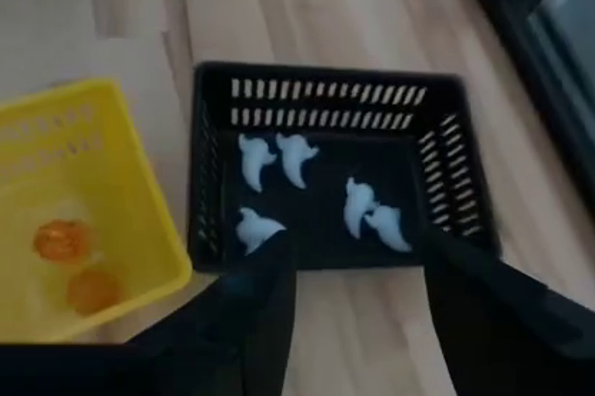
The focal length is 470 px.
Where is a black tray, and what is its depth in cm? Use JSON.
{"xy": [385, 123], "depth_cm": 29.6}
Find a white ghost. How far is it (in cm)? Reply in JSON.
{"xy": [299, 152], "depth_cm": 28.2}
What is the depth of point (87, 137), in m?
0.251
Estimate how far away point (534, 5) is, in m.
0.367
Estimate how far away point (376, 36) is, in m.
0.344
